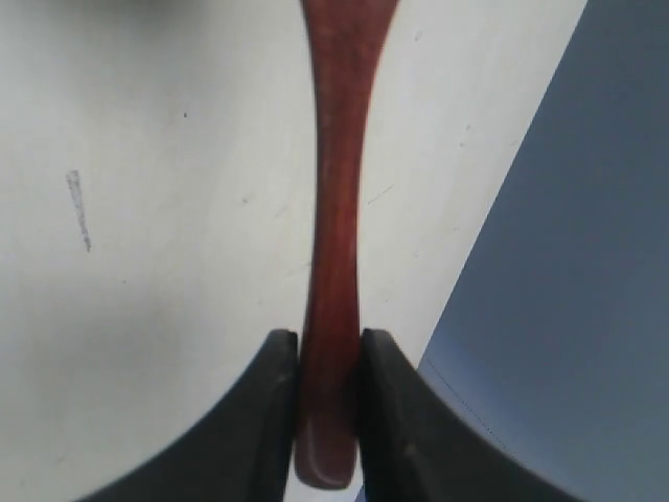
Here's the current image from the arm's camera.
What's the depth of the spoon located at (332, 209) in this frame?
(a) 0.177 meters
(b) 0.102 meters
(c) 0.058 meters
b
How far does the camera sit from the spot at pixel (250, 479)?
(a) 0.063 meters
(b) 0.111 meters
a
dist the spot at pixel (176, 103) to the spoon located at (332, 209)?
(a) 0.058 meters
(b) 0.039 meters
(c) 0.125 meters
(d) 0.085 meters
c
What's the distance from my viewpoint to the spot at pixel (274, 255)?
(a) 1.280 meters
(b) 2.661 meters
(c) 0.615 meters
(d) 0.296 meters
d
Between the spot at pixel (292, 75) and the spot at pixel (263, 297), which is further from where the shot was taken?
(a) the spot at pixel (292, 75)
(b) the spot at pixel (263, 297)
b
